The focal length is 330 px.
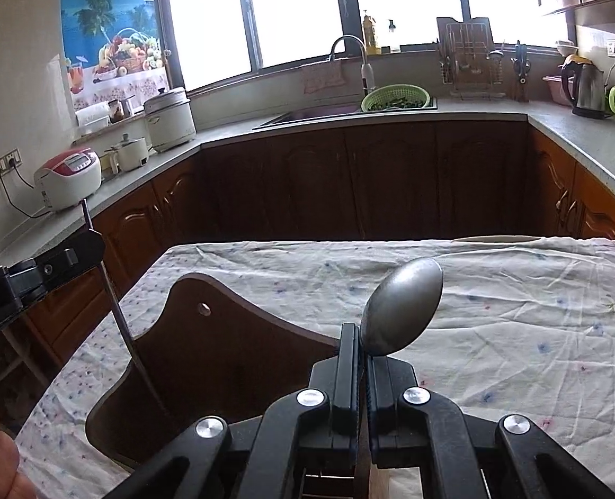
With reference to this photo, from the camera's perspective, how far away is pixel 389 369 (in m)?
0.094

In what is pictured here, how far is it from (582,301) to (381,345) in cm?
33.0

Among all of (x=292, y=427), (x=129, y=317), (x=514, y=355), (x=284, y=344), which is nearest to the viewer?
(x=292, y=427)

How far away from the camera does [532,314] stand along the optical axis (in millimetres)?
281

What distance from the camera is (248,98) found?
6.189ft

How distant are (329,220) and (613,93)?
50.47 inches

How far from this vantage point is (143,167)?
53.22 inches

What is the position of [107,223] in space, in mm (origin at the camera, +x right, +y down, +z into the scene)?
(-745, -92, 1038)

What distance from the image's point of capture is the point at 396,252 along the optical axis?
43.1 cm

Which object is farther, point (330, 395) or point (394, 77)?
point (394, 77)

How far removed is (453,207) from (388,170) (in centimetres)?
30.6

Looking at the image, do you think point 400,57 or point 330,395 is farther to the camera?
point 400,57

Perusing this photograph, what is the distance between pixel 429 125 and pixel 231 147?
0.871m

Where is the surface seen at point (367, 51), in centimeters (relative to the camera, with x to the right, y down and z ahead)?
(28.2, -104.4, 147.1)

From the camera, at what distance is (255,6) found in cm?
171.0

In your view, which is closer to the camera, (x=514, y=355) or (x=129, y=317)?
(x=514, y=355)

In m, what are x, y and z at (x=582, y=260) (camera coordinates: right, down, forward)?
(0.354, 0.014, 0.313)

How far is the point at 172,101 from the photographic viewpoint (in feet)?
4.928

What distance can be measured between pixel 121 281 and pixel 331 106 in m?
1.373

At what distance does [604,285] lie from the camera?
27.0 centimetres

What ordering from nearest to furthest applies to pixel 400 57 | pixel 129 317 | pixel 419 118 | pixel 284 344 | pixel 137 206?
1. pixel 284 344
2. pixel 129 317
3. pixel 419 118
4. pixel 137 206
5. pixel 400 57

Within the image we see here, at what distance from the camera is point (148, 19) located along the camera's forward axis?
171.6 cm

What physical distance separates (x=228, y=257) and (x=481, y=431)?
0.495m
